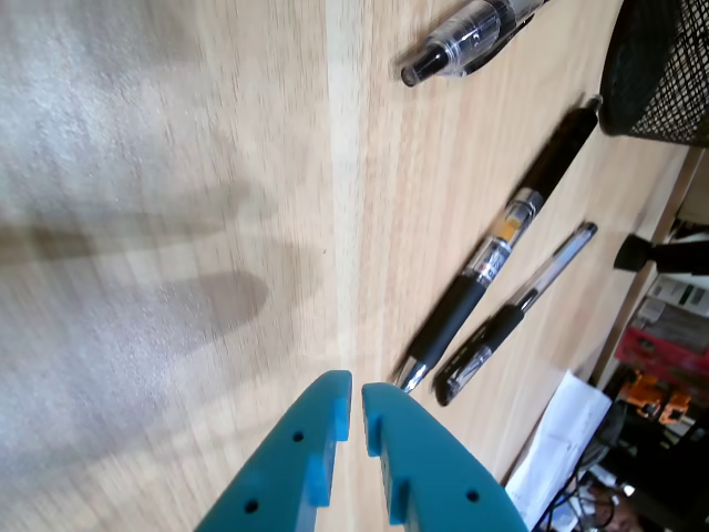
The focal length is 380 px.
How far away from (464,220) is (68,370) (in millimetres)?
176

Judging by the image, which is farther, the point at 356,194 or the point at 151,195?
the point at 356,194

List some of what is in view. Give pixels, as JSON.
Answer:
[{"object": "holder", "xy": [665, 77]}]

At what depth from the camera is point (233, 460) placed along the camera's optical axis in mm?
163

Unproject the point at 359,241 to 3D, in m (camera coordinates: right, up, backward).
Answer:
(0.015, 0.020, -0.155)

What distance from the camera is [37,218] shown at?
91 mm

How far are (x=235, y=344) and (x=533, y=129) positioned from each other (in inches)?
7.16

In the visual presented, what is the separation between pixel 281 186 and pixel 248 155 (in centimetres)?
1.5

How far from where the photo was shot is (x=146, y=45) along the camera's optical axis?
8.9 cm

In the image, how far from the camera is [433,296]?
204 millimetres

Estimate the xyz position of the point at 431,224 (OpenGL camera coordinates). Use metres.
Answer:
(0.050, 0.031, -0.179)

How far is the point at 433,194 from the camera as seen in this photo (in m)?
0.171

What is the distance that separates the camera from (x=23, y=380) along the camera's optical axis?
10.3 cm

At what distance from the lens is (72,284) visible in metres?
0.101

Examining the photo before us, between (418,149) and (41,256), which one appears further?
(418,149)

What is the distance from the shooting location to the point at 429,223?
0.177m

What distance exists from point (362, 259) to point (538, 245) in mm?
158
